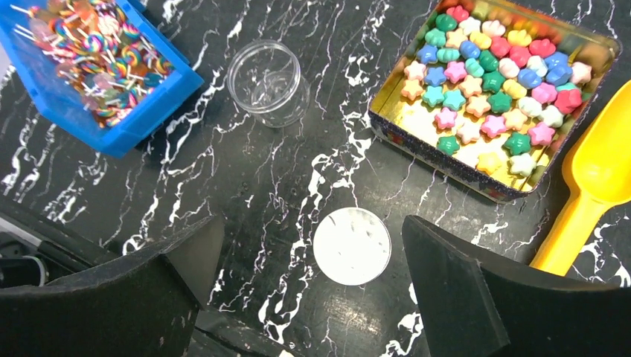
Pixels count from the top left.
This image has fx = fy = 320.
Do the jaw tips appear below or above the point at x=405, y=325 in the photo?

above

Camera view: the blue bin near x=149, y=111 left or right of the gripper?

left

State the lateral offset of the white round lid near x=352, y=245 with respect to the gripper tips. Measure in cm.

4.2 to the right

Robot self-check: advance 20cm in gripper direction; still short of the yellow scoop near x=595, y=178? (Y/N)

N

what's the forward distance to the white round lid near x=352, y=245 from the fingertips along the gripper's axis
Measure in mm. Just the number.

88

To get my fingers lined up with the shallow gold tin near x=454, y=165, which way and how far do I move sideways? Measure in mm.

136 to the right

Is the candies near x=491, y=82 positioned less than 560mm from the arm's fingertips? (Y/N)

Y

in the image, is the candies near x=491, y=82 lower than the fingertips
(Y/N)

N

